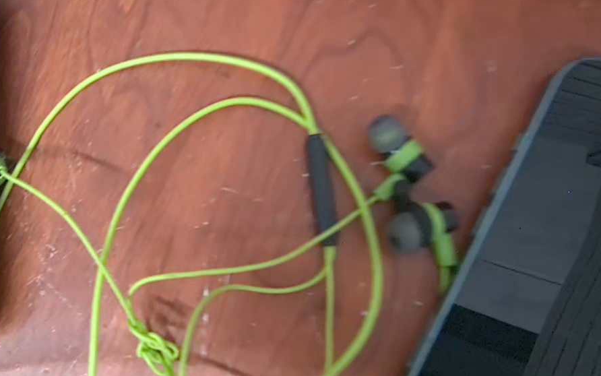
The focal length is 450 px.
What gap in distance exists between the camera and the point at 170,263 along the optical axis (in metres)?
0.162

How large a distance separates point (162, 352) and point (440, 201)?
107 millimetres

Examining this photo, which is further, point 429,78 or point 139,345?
point 429,78

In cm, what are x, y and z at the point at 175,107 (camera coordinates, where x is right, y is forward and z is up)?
(-4.9, 16.9, 2.9)

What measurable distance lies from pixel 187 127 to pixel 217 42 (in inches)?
1.31

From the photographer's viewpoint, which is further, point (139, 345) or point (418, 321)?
point (418, 321)

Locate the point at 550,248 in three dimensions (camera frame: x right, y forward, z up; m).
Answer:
(0.073, 0.168, -0.017)

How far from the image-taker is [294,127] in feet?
0.566

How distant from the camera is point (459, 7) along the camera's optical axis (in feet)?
0.603

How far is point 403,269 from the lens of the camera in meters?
0.171

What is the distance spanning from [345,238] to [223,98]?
6.5 centimetres

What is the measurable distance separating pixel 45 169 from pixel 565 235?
179 millimetres

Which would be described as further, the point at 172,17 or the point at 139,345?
the point at 172,17

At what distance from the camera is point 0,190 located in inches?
6.17

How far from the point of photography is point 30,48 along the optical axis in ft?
0.545

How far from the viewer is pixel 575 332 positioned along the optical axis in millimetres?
166

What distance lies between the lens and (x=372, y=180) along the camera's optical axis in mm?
173

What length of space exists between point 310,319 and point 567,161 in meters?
0.094

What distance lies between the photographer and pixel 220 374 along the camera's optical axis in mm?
159

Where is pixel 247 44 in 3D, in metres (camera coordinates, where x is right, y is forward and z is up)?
(-0.021, 0.175, 0.051)

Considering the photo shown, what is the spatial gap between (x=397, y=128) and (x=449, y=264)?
45 mm
